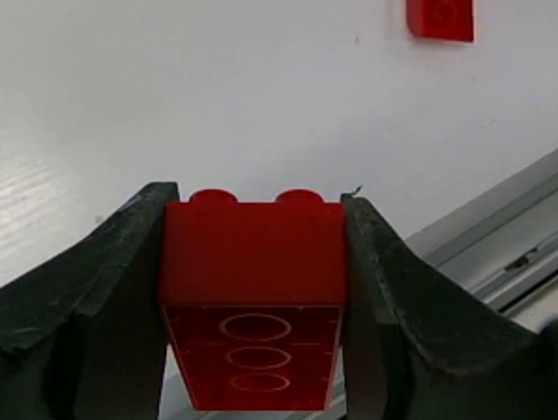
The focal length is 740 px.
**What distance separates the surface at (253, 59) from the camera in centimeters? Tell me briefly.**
38.1 cm or so.

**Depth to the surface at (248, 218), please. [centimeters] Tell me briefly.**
13.0 cm or so.

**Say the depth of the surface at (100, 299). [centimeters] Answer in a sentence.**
The camera is 9.0 cm from the surface at (100, 299).

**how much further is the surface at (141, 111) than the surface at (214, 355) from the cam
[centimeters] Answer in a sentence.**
The surface at (141, 111) is farther by 21.8 cm.

